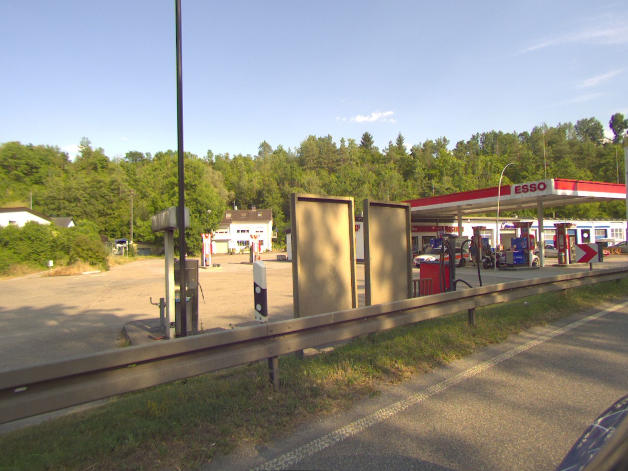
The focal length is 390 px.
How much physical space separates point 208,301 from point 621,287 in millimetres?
11941

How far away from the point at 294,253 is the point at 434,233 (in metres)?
37.3

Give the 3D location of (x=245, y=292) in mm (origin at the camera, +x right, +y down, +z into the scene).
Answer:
(-2822, 2238, 15812)

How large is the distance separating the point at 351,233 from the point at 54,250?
48.8 meters

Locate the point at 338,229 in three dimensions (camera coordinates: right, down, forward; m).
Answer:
(0.36, -0.09, 5.84)

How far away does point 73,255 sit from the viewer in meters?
33.1

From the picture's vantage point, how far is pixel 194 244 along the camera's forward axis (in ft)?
217

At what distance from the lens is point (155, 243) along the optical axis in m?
64.7

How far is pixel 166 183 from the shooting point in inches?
2556

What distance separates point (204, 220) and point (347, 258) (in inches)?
2625

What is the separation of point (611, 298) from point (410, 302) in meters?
4.94

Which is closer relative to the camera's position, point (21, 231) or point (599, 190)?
point (599, 190)

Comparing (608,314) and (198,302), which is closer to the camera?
(608,314)

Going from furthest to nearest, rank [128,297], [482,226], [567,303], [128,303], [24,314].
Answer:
[482,226]
[128,297]
[128,303]
[24,314]
[567,303]

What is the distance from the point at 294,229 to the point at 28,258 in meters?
43.9

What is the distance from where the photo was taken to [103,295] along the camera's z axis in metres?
14.9

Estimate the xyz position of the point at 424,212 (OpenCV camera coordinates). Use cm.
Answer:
(1076, -212, 3877)

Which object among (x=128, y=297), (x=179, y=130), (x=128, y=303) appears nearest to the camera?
(x=179, y=130)

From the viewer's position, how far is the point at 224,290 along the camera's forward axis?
53.9 feet

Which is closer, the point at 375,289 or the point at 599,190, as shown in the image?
the point at 375,289

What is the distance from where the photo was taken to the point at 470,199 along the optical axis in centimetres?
2871

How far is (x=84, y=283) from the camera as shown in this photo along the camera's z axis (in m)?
20.1

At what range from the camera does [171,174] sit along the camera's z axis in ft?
215
